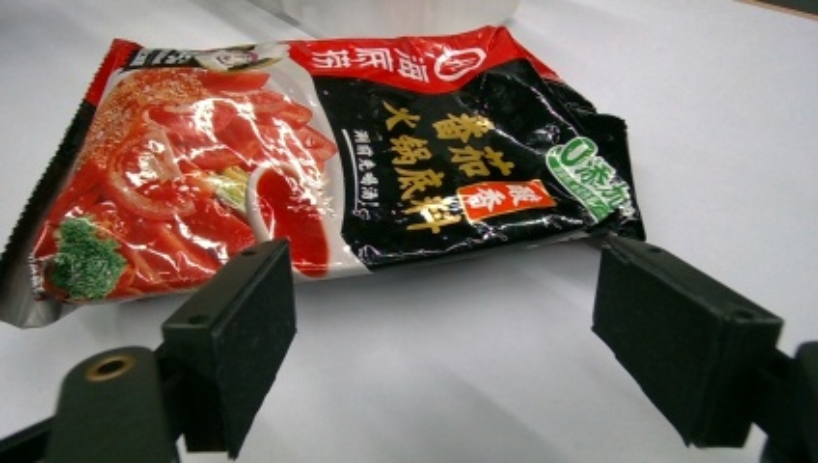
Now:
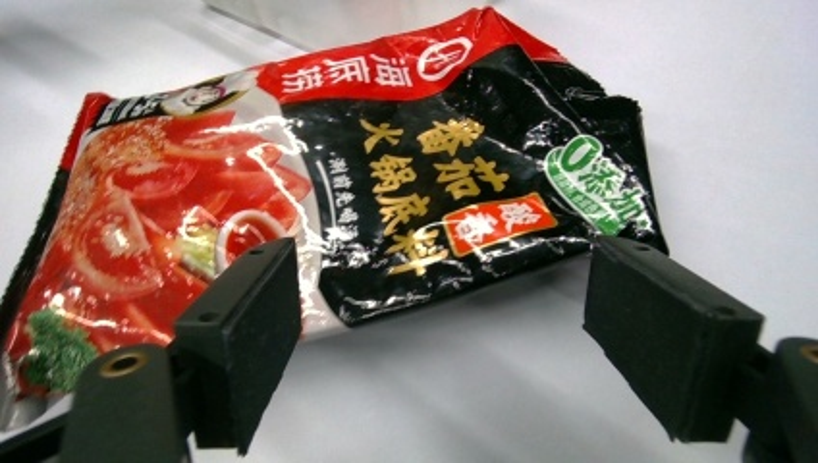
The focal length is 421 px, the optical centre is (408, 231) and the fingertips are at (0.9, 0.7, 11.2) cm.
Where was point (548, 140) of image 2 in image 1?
[551, 138]
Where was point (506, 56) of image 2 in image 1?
[517, 68]
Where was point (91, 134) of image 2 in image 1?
[123, 73]
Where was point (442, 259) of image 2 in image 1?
[456, 222]
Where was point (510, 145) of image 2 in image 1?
[517, 140]
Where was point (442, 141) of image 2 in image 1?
[455, 131]
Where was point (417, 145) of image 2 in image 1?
[433, 131]
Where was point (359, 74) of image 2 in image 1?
[384, 63]
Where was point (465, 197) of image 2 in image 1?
[477, 176]
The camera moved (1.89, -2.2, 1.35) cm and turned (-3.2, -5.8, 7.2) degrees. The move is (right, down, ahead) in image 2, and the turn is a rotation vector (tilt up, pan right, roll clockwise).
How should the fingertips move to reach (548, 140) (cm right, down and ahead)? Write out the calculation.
Match in image 1: (551, 138)
Lens distortion: small
Without the rotation = (551, 138) rotated by (3.2, 5.8, -7.2) degrees = (588, 88)
Parallax in y = 88 - 140 = -52 px
Pixels from centre = 88 - 231 = -143 px
Depth = (focal length * move down - pixels from centre * move ahead) / parallax = (421 * (-2.2) - (-143) * 1.35) / (-52) = (-926.2 - (-193.05)) / (-52) = -733.15 / (-52) = 14.1 cm
Right of the camera = (x - centre x) * depth / focal length = (548 - 408) * 14.1 / 421 = 4.7 cm
Down from the camera = (y - centre y) * depth / focal length = (140 - 231) * 14.1 / 421 = -3.0 cm
Offset = (right, down, depth) - fingertips = (4.7, -3.0, 14.1) - (0.9, 0.7, 11.2) = (3.8, -3.7, 2.9) cm
Between the fingers? no
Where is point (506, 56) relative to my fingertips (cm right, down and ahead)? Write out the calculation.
Match in image 1: (517, 68)
Lens distortion: small
Without the rotation = (517, 68) rotated by (3.2, 5.8, -7.2) degrees = (543, 19)
Parallax in x = 543 - 506 = 37 px
Pixels from centre = 543 - 408 = 135 px
Depth = (focal length * move right - pixels from centre * move ahead) / parallax = (421 * 1.89 - 135 * 1.35) / 37 = (795.69 - 182.25) / 37 = 613.44 / 37 = 16.6 cm
Right of the camera = (x - centre x) * depth / focal length = (506 - 408) * 16.6 / 421 = 3.9 cm
Down from the camera = (y - centre y) * depth / focal length = (56 - 231) * 16.6 / 421 = -6.9 cm
Offset = (right, down, depth) - fingertips = (3.9, -6.9, 16.6) - (0.9, 0.7, 11.2) = (3.0, -7.6, 5.4) cm
Between the fingers? no
